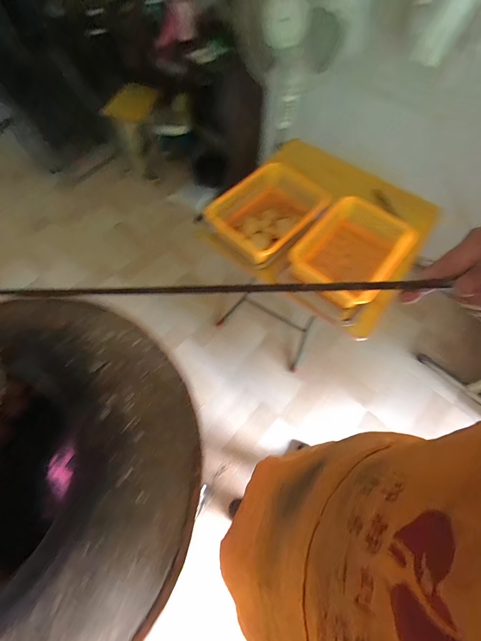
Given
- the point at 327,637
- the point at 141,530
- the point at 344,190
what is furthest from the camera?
the point at 344,190

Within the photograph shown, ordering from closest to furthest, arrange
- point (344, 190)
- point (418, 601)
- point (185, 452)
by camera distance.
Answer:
point (418, 601) < point (185, 452) < point (344, 190)

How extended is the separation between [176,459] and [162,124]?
2489 mm

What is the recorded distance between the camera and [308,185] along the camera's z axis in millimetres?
1092

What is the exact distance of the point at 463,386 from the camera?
1.527m

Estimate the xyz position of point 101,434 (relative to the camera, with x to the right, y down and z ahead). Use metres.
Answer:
(-0.241, 0.198, 0.514)

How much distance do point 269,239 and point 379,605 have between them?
3.106 ft

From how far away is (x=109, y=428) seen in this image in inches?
20.62

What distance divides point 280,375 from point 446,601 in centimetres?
132.5

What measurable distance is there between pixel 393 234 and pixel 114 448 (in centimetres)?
108.8

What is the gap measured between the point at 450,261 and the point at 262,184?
3.204 ft

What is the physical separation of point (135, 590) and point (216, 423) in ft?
2.958

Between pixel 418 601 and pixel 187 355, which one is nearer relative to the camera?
pixel 418 601

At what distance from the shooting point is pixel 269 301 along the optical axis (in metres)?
1.632

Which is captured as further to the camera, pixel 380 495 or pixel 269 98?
pixel 269 98

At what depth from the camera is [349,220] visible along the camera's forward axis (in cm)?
106.6

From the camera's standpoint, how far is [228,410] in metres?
1.394

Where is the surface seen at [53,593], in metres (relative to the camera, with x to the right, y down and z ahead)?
(-0.272, 0.397, 0.431)

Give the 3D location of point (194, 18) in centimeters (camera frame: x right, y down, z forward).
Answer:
(-26.5, -174.5, 171.4)

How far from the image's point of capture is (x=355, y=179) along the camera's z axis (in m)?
1.212

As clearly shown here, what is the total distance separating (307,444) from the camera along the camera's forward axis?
1.387 meters

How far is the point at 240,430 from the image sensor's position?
1389 mm

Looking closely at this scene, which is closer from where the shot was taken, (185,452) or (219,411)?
(185,452)
